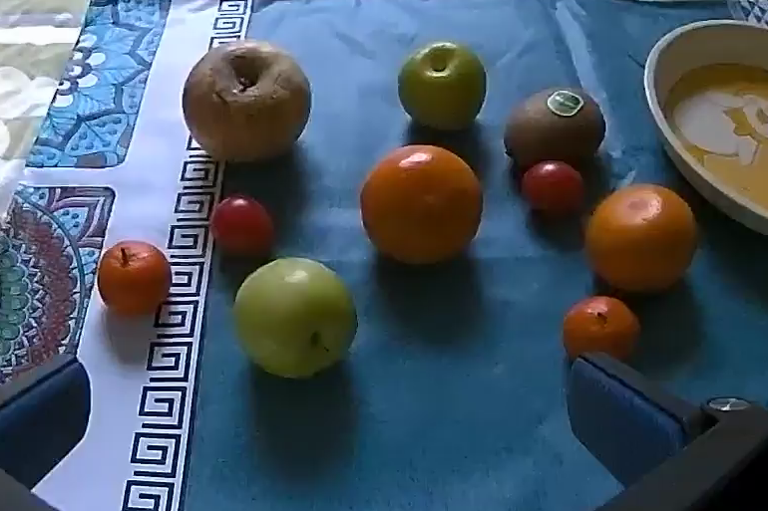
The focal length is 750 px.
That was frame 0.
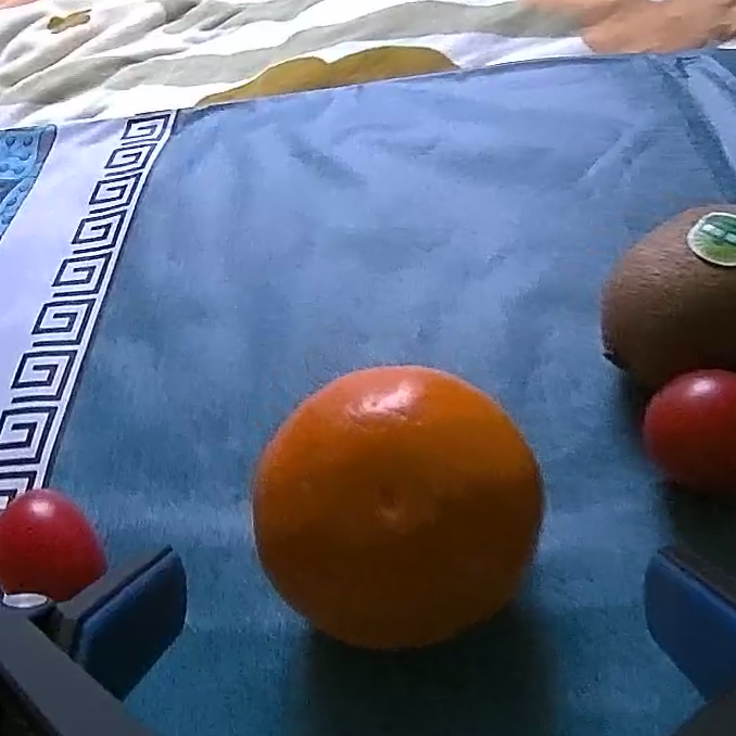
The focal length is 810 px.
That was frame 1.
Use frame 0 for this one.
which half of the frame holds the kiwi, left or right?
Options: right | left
right
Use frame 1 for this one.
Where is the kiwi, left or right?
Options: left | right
right
